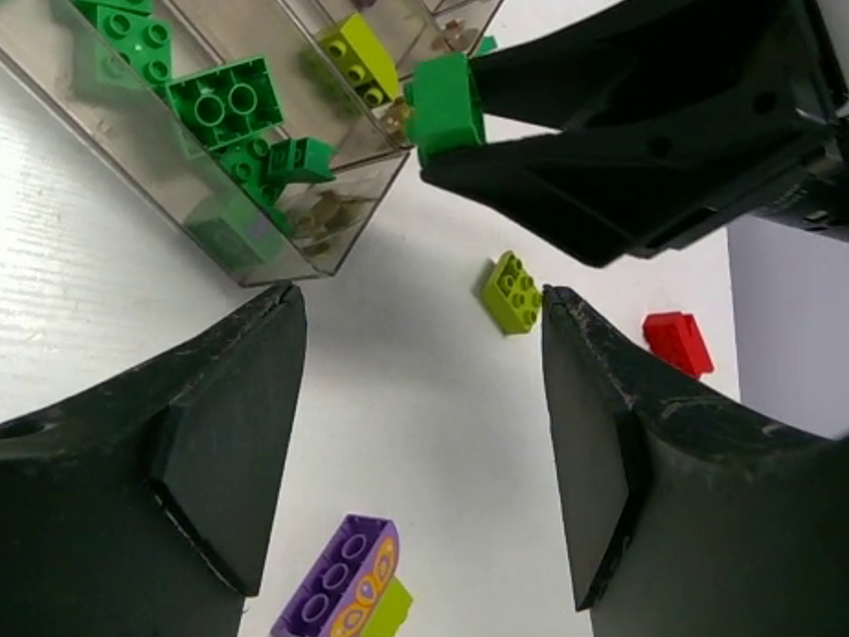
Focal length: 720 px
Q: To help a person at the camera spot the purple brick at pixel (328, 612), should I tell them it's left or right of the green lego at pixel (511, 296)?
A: left
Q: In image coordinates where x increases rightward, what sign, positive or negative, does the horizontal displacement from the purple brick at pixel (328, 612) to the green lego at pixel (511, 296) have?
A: positive
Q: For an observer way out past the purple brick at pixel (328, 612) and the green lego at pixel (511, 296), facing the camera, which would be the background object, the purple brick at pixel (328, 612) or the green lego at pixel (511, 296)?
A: the purple brick
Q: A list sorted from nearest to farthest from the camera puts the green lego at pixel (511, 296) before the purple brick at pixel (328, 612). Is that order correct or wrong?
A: wrong
